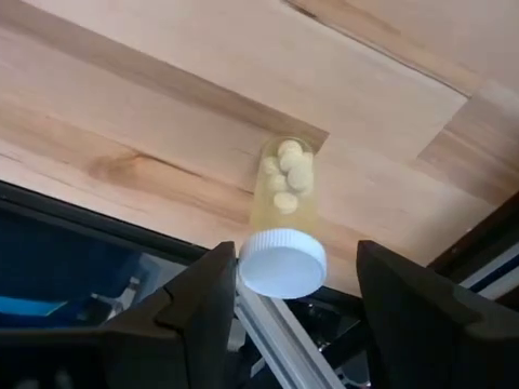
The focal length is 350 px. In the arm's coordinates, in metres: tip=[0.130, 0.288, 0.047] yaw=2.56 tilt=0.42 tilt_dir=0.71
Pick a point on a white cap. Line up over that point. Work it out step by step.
White cap: at (283, 268)
Spot straight below the gripper: (302, 255)
Gap right in the image ≈ -0.006 m
Gap up in the image ≈ 0.003 m
Image right, in the arm's axes = (cos(yaw), sin(yaw)) = (cos(2.56), sin(2.56)) = (-0.836, 0.549)
Image up, in the arm's axes = (-sin(yaw), cos(yaw)) = (-0.549, -0.836)
Move = gap right × image right + gap up × image up = -0.006 × (-0.836, 0.549) + 0.003 × (-0.549, -0.836) = (0.003, -0.006) m
New position = tip + move = (0.130, 0.288) + (0.003, -0.006) = (0.133, 0.282) m
Distance to move = √(0.003² + (-0.006)²) = 0.007 m
Lined up before the move (within 0.02 m)? 0.007 < 0.02, so yes
